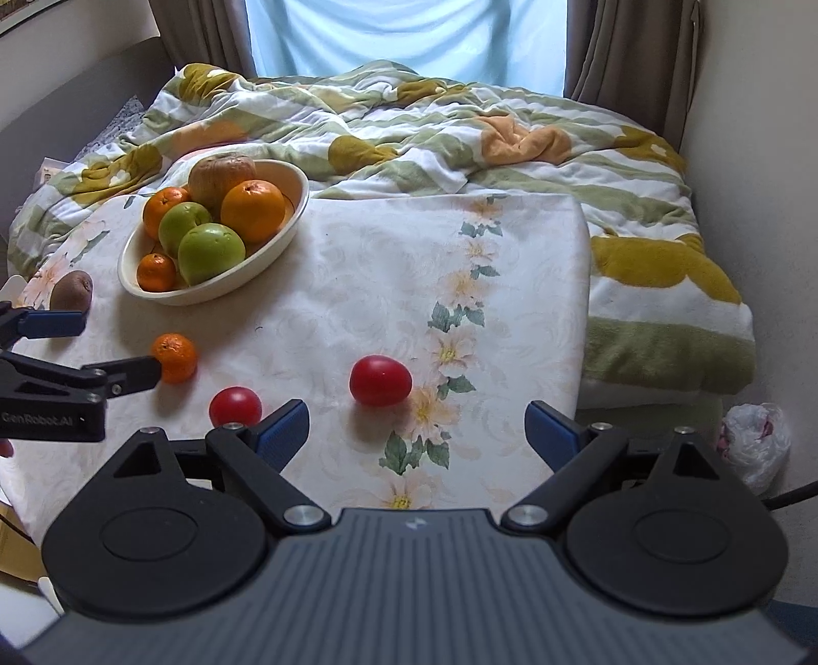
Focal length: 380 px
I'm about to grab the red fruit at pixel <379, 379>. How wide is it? ~3.4cm.
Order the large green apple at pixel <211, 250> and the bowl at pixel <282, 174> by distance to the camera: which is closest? The large green apple.
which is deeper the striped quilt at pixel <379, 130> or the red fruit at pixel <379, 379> The striped quilt.
